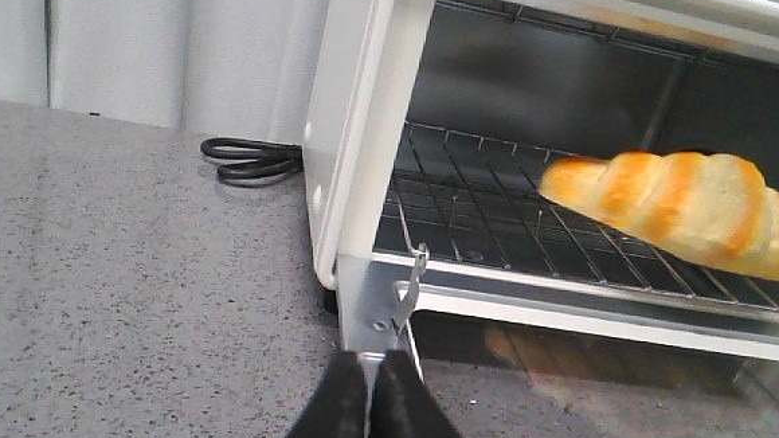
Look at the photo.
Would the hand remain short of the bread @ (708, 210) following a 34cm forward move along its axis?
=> no
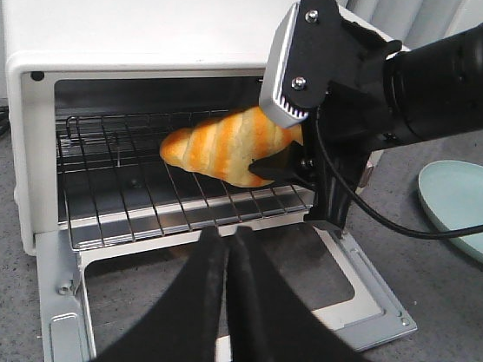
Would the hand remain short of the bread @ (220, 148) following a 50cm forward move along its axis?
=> no
